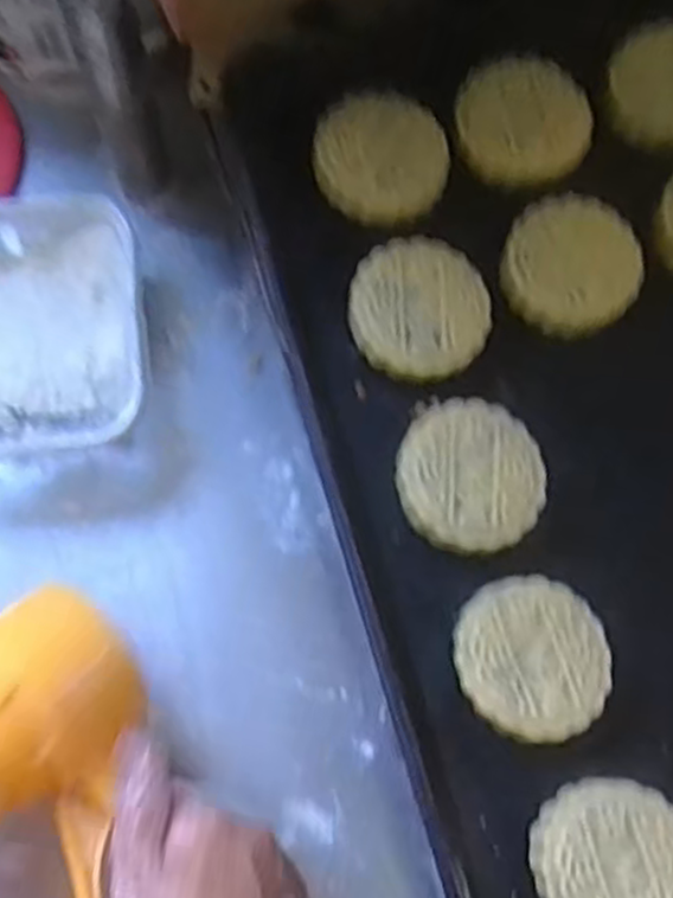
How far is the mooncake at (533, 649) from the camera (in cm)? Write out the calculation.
Edges: (532, 575), (532, 743)
Actual span ≈ 8.0 cm
Apparent span = 743 − 575 = 168 px
Focal length ≈ 920 px
Depth = focal length × actual span / apparent span = 920 × 8.0 / 168 = 43.8 cm
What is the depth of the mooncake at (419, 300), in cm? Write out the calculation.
Edges: (347, 309), (491, 309)
Actual span ≈ 7.6 cm
Apparent span = 491 − 347 = 144 px
Depth = focal length × actual span / apparent span = 920 × 7.6 / 144 = 48.6 cm
